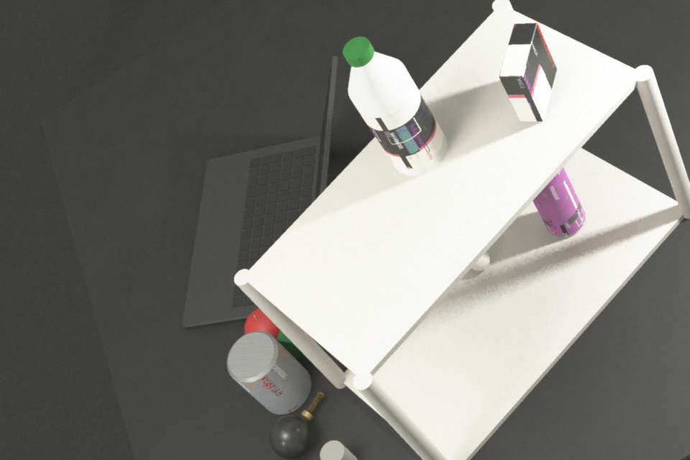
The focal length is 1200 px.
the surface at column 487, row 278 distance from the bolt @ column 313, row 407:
0.3 m
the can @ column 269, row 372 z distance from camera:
1.5 m
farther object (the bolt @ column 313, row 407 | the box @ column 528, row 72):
the bolt
